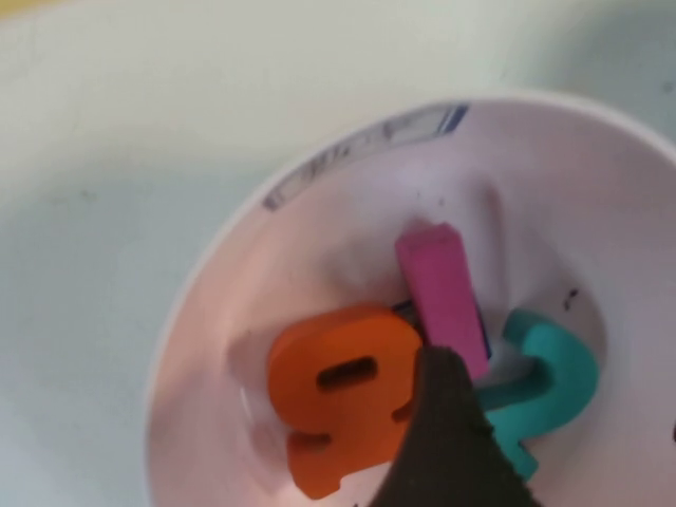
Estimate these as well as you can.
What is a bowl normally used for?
A bowl is normally used to hold food or small items.

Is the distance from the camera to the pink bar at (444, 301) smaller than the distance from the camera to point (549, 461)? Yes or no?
Yes

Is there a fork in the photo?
No, there is no fork in view.

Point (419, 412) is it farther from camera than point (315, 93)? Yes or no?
No

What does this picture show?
A pale round bowl on a light surface holds several colorful pieces, some shaped like numbers or letters, with a blurry dark object in front of them.

